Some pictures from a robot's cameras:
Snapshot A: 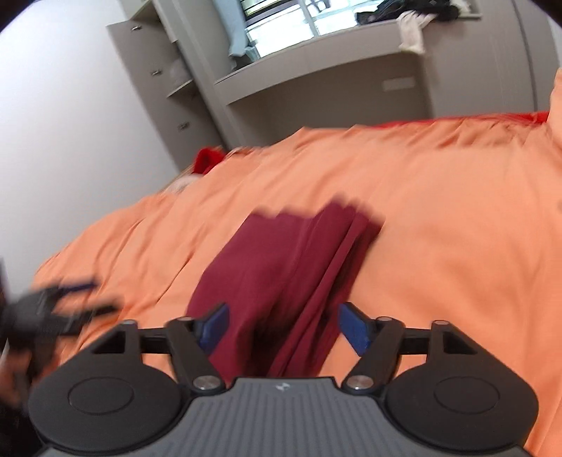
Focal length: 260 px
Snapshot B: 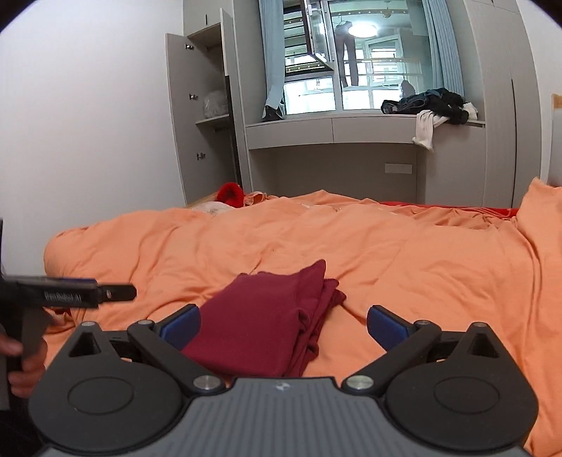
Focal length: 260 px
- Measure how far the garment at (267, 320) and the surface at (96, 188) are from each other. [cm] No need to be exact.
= 169
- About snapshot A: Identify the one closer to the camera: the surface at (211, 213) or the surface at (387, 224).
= surface at (387, 224)
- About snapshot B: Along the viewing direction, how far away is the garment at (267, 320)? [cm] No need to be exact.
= 37
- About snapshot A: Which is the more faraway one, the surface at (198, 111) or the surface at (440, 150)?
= surface at (198, 111)
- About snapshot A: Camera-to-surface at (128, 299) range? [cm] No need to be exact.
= 48
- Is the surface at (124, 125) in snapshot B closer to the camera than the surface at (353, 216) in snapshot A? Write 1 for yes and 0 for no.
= 0
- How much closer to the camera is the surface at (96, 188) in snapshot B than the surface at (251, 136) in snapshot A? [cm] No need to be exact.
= 60
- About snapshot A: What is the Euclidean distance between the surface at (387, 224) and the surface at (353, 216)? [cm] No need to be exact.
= 6
